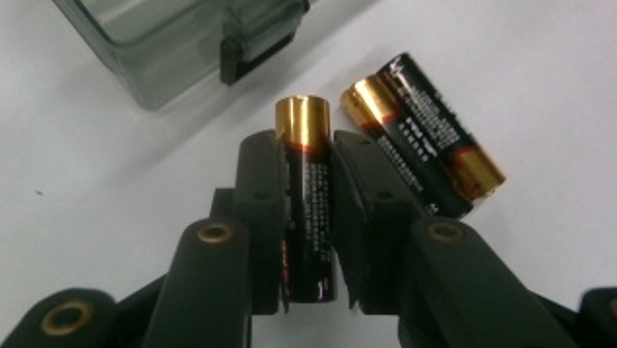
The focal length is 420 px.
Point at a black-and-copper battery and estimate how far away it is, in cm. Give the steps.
Position in the image: (301, 111)
Edges: (301, 95), (310, 301)
Apparent span = √((310 - 301)² + (301 - 95)²) = 206 px
Real span ≈ 4.8 cm
Depth = focal length × real span / apparent span = 420 × 4.8 / 206 = 9.8 cm
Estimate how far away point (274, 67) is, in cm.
14.0
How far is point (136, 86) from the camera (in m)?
0.107
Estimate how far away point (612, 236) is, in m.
0.137
